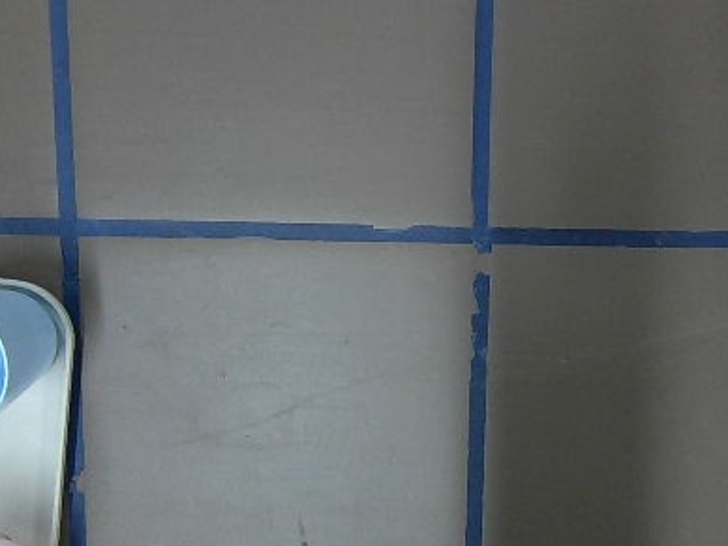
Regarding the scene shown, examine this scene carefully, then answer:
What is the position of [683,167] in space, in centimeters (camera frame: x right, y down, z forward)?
(18.5, -6.1, 49.1)

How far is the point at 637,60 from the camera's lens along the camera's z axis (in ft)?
1.594

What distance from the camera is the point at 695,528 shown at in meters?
0.515

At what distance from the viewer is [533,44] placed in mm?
490

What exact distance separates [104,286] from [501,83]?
0.852ft

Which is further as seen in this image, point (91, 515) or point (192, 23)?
point (91, 515)

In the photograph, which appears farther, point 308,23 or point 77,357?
point 77,357

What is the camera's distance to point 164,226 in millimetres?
519

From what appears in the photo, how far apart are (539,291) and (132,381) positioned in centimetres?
24.8

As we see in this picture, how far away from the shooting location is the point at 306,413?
526 mm

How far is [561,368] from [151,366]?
0.244 metres

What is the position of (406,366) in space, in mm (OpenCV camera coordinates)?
(25, 56, 518)

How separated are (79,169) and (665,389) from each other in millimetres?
366

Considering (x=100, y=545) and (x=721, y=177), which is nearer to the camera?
(x=721, y=177)

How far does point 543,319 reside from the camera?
0.508m

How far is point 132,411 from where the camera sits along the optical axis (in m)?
0.534

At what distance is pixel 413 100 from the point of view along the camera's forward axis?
0.499 m

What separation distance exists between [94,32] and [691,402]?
40.7 cm

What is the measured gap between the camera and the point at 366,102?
501mm

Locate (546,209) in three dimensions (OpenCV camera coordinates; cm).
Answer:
(10.6, -3.7, 50.0)

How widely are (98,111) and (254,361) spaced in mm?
168
